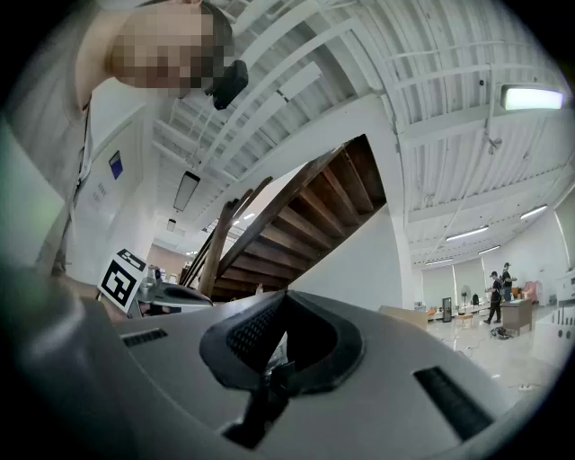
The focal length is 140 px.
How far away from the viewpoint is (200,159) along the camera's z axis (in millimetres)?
1203

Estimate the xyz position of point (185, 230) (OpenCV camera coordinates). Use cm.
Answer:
(-353.9, 10.3, 403.6)

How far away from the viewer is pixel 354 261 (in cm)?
174.2

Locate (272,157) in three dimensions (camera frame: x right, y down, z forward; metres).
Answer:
(-0.140, -0.635, 1.150)

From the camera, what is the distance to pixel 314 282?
2.006 meters

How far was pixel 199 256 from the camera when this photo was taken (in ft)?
6.845

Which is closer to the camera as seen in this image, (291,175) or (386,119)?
(386,119)

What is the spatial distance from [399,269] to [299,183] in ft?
5.162

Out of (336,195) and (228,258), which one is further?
(228,258)

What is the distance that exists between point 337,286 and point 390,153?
170.6 cm

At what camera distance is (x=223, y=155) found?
1.144 meters

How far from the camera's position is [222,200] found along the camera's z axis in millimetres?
2012

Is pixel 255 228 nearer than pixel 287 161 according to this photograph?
No

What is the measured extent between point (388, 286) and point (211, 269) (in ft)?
7.241

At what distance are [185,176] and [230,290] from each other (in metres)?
1.740

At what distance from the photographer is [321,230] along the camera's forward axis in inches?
70.11

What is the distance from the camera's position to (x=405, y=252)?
177.3cm

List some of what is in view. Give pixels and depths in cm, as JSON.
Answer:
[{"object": "wooden staircase", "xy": [296, 225], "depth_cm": 140.9}]
